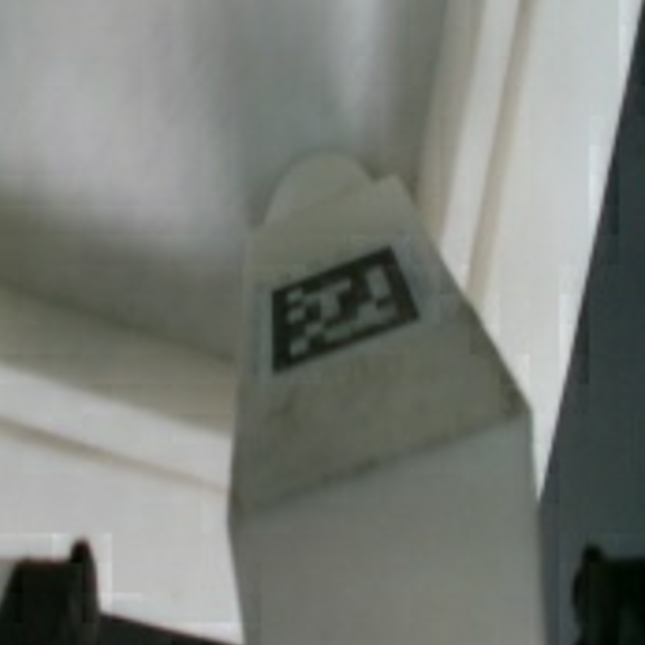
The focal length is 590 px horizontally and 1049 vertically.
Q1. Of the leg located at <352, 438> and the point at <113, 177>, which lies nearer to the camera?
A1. It looks like the leg located at <352, 438> is nearer.

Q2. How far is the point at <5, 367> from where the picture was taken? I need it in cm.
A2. The camera is 11.6 cm from the point at <5, 367>.

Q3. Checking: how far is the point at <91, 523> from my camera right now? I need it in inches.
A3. 4.8 in from the camera.

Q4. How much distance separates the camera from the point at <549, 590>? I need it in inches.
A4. Estimated at 6.8 in.

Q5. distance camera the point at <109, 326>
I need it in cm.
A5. 13.9 cm, roughly.

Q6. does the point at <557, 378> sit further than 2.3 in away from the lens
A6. Yes.

